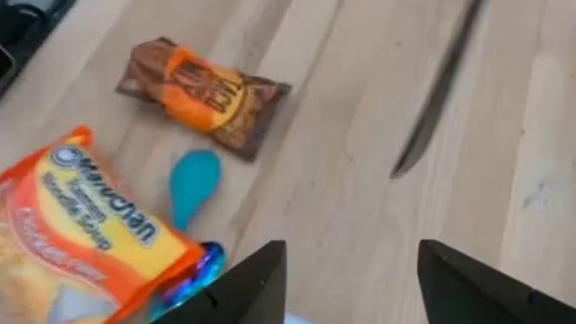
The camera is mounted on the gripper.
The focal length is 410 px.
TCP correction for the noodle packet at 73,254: Left 162 millimetres, then down 74 millimetres.
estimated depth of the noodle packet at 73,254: 253 millimetres.
